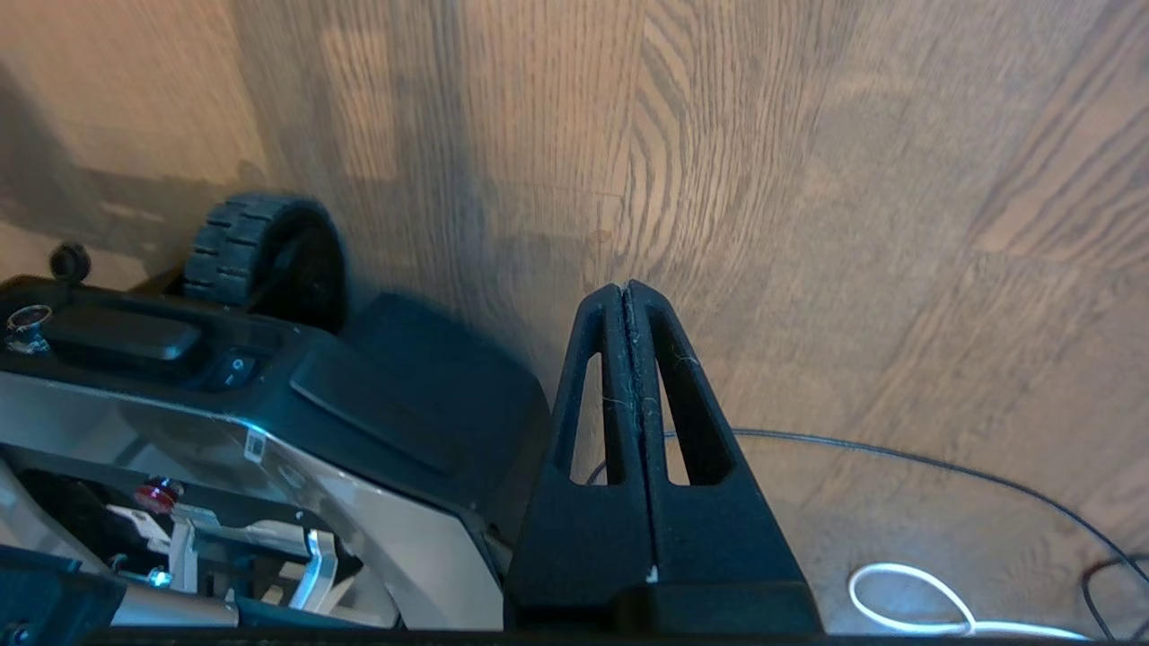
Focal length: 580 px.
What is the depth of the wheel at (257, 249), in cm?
47.4
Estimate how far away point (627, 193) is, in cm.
44.4
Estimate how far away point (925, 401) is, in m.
0.514
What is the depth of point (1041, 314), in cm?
43.7
